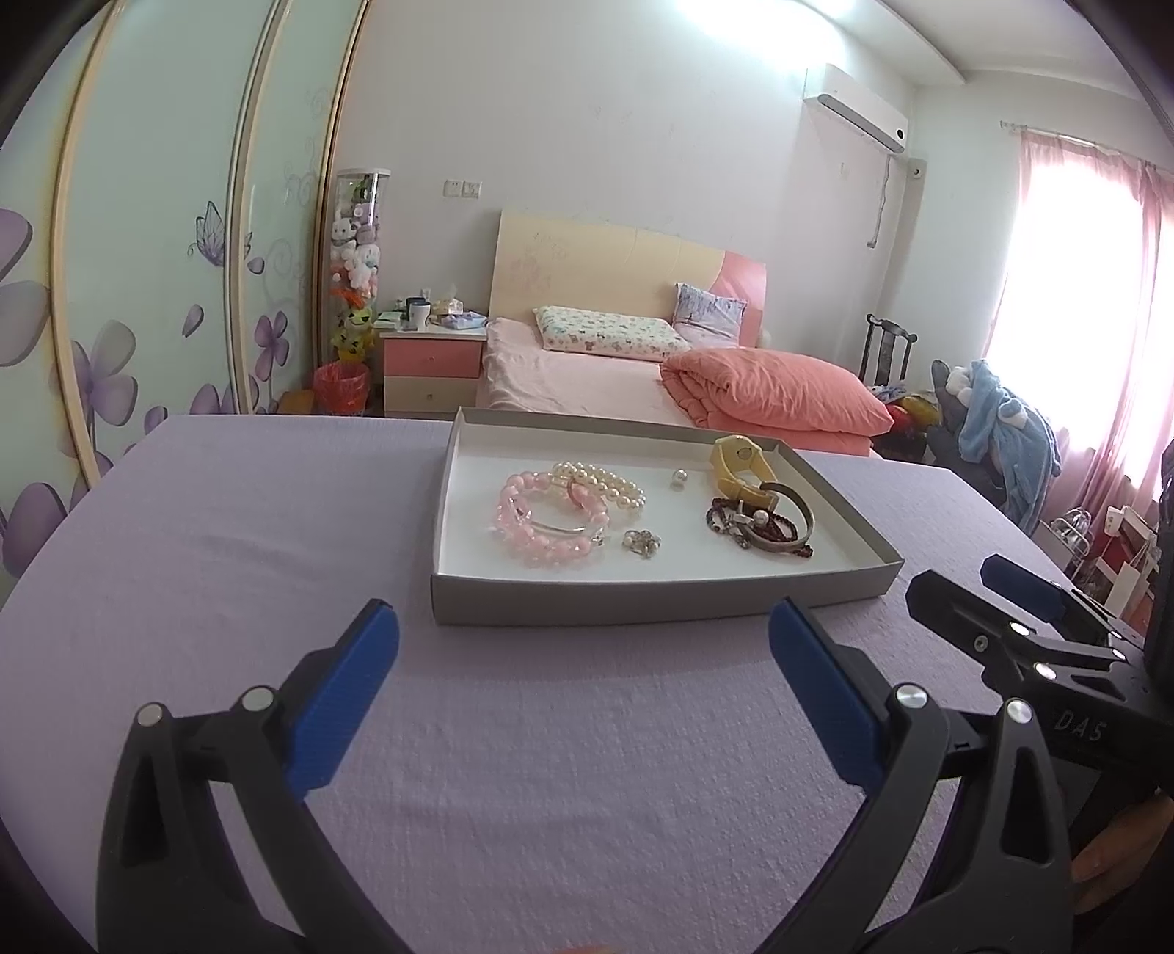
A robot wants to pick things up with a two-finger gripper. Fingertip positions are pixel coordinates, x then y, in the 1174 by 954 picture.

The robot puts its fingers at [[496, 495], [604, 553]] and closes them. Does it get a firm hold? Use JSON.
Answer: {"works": true}

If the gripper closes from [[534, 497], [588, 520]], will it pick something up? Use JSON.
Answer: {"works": false, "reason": "too_narrow"}

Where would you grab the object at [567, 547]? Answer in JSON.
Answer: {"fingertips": [[495, 496], [615, 529]]}

